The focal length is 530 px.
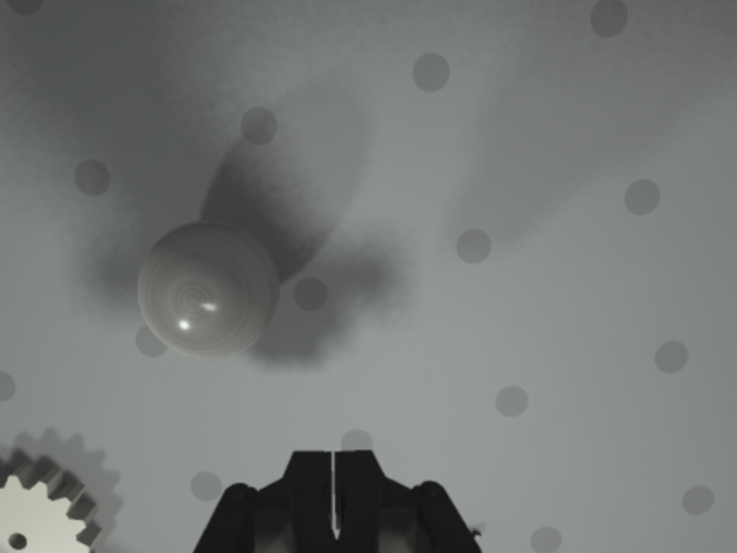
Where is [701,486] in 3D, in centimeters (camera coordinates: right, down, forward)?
(12.7, 8.0, 20.6)

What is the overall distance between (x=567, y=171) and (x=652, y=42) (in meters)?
0.048

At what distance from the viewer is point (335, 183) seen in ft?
0.594

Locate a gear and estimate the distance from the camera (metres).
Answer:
[23, 529], 0.178 metres

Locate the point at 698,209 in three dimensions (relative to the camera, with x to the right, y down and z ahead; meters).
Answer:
(0.113, -0.022, 0.192)

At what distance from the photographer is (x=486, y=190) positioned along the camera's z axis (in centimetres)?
18.5

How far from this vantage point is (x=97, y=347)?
0.182m

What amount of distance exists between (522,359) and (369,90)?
0.355 ft

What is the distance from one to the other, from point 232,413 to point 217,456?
0.72 inches

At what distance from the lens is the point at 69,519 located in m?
0.178

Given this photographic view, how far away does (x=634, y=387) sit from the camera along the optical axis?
0.653ft

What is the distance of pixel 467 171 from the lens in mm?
184

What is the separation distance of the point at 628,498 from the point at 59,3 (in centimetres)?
26.6

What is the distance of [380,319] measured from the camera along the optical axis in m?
0.189

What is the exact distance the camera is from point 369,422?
19.3 centimetres
